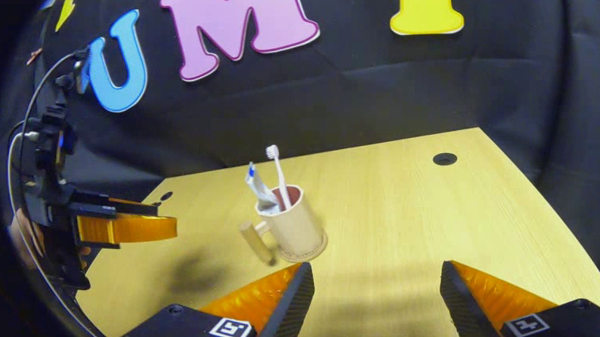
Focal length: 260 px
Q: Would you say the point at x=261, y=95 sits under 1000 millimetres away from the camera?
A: Yes.
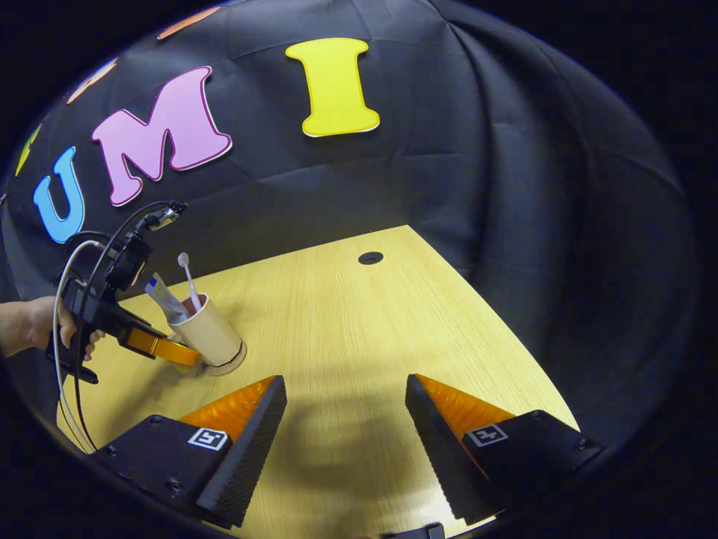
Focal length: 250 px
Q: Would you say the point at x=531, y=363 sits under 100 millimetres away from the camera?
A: No.
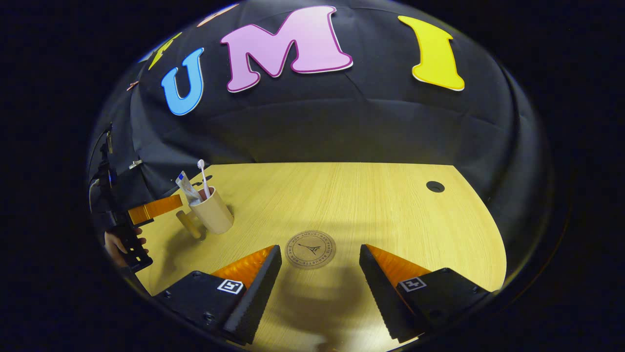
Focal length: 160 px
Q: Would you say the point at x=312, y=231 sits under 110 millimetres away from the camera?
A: No.
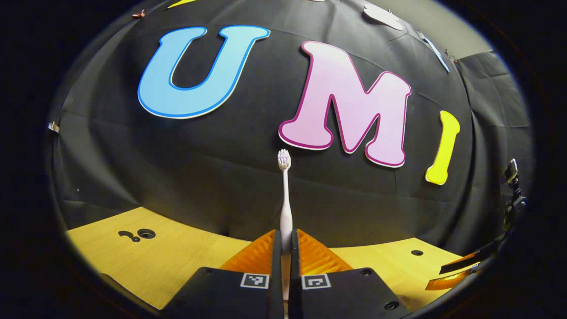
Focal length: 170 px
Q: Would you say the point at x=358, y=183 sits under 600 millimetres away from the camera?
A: Yes.
